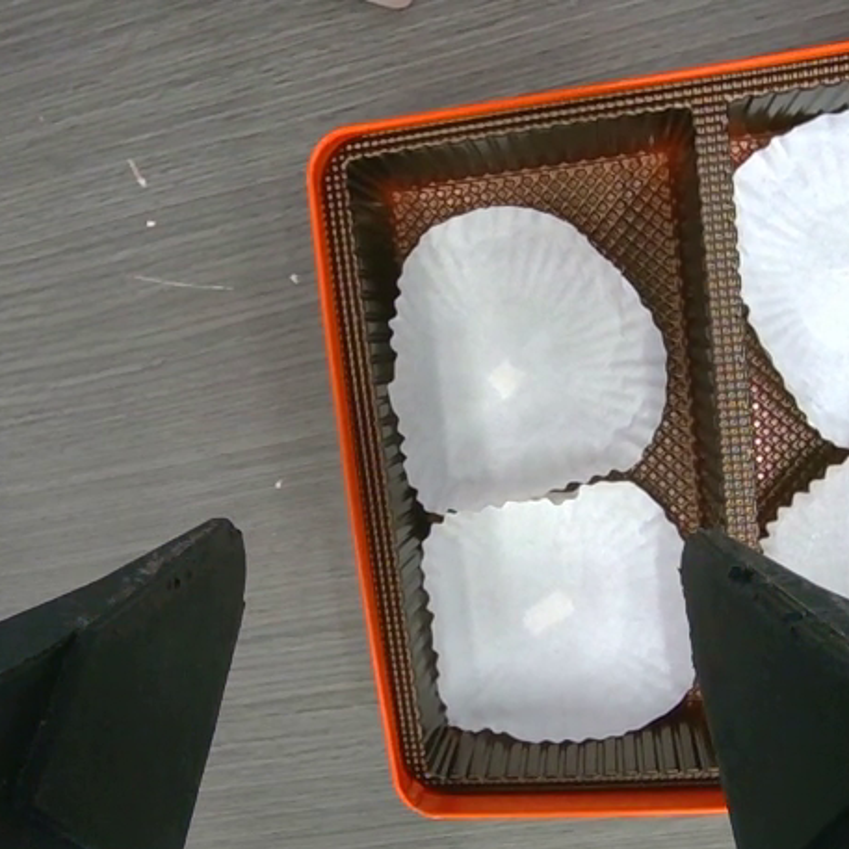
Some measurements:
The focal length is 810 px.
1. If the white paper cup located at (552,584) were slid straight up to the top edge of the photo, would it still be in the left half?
No
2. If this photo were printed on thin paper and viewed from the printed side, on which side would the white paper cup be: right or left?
Right
